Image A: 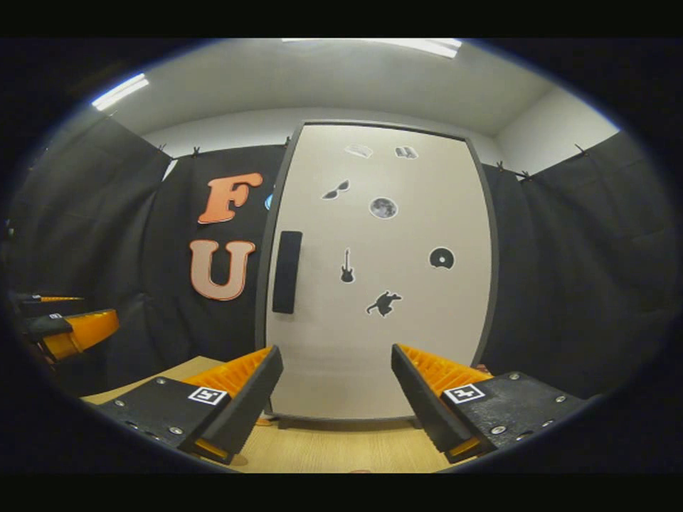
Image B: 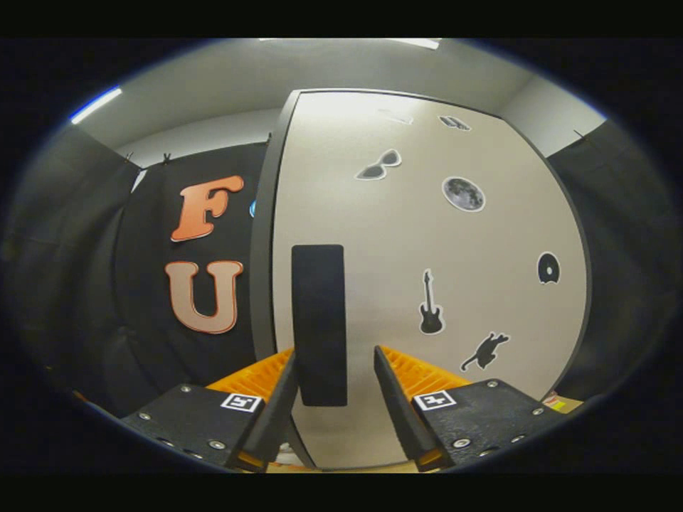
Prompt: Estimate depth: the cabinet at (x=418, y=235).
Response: around 184 millimetres

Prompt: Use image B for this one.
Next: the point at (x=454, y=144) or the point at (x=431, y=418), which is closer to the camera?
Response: the point at (x=431, y=418)

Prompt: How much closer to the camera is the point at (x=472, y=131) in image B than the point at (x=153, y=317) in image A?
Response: 485 millimetres

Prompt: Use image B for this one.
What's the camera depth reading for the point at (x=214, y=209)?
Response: around 702 millimetres

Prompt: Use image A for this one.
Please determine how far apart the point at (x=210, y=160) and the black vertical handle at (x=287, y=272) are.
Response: around 1057 millimetres

